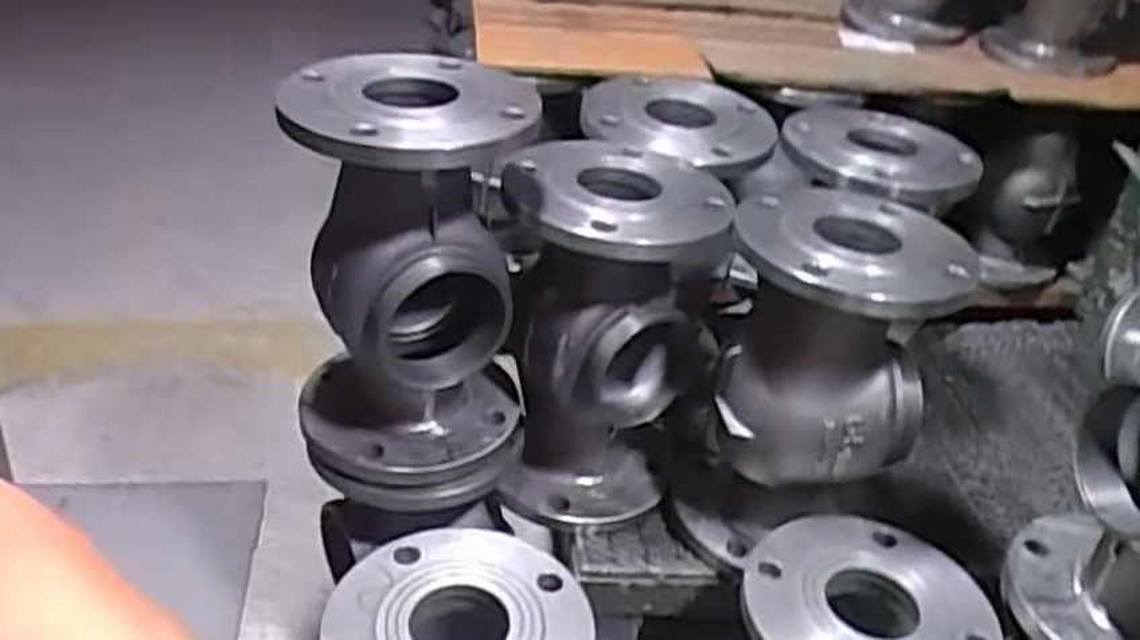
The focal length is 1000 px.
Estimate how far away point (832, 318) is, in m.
0.696
